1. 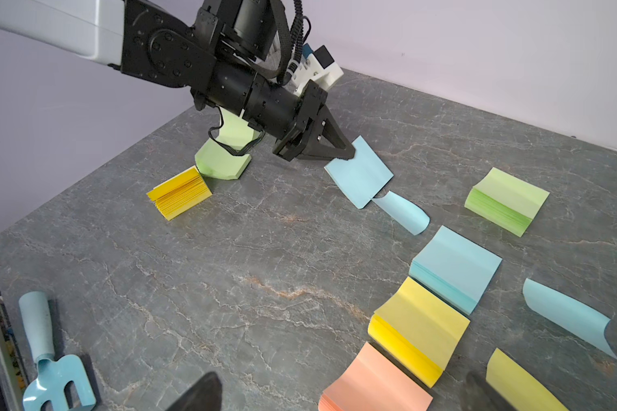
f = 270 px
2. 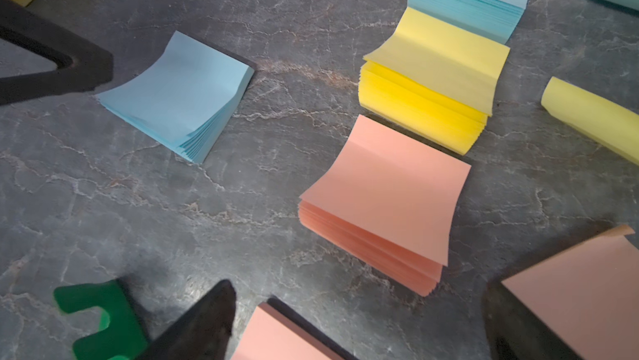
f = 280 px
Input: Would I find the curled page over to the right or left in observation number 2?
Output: Right.
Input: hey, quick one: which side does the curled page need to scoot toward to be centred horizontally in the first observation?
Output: Left.
